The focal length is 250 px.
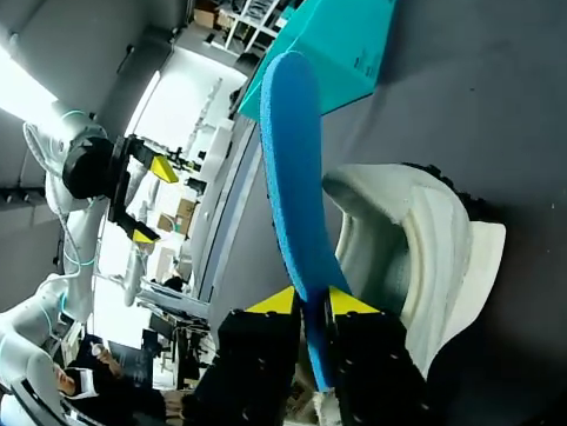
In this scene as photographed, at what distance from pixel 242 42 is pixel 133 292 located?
4493 mm

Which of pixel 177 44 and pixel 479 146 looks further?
pixel 177 44

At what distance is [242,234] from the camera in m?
0.69

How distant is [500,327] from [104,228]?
529.9 centimetres

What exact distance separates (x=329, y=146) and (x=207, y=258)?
3.179 feet

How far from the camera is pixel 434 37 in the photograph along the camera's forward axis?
21.7 cm

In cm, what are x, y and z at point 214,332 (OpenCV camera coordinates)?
(-22.7, 37.9, 70.3)

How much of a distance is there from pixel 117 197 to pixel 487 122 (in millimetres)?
452

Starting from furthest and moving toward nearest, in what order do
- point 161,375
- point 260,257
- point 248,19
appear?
point 161,375
point 248,19
point 260,257

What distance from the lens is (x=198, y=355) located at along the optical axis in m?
3.97

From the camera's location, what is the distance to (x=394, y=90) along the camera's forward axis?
27.2 centimetres

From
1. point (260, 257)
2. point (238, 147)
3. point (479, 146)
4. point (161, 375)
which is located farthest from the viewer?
point (161, 375)

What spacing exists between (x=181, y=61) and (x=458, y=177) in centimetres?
531.9

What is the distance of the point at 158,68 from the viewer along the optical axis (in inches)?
146.95

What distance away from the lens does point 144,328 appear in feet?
14.03

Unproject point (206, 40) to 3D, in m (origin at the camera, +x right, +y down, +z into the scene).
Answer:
(-1.680, -3.398, 3.932)

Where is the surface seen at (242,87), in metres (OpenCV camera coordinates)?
(-0.751, -2.134, 3.844)

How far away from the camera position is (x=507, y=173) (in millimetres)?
125

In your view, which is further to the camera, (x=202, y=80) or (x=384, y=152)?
(x=202, y=80)

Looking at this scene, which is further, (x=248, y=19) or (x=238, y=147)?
(x=248, y=19)

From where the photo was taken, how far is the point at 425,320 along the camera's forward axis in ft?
0.29

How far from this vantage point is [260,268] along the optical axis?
19.74 inches

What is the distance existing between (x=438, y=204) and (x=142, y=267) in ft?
6.37
